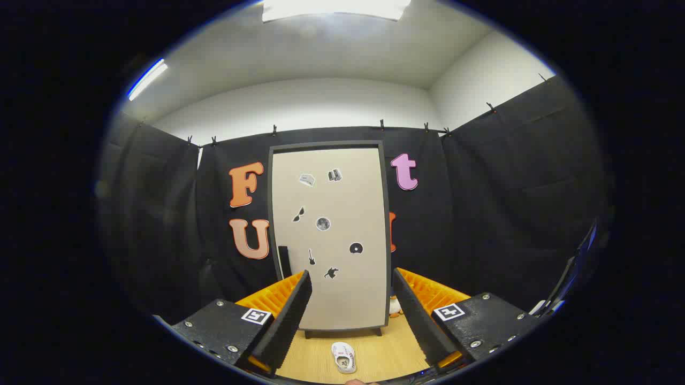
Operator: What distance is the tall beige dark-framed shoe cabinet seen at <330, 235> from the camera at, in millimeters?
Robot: 514 millimeters from the camera.
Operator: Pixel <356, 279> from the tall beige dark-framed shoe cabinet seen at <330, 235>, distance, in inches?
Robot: I get 7.3 inches.
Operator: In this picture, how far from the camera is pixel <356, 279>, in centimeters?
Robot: The camera is 50.6 centimeters from pixel <356, 279>.
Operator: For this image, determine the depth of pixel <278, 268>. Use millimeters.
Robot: About 550 millimeters.
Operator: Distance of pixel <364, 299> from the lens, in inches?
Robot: Roughly 19.7 inches from the viewpoint.
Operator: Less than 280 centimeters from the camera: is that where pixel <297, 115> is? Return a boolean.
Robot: true
